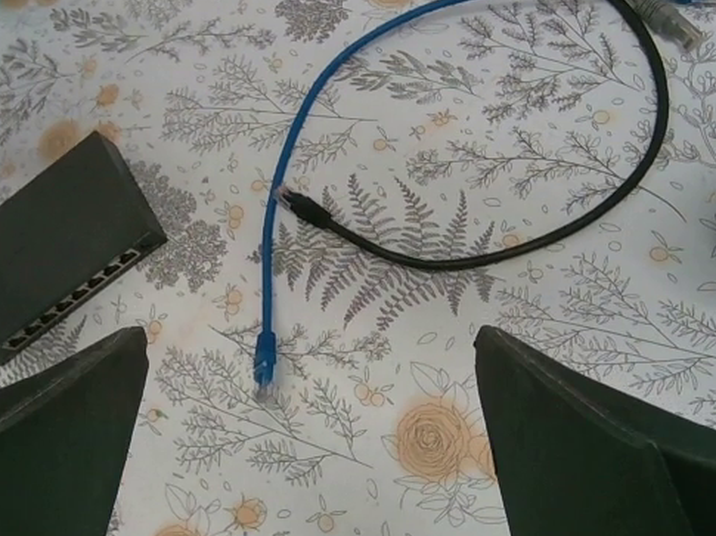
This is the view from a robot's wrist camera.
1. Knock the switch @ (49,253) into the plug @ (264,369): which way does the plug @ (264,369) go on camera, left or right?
right
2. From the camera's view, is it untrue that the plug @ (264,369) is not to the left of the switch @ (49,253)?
no
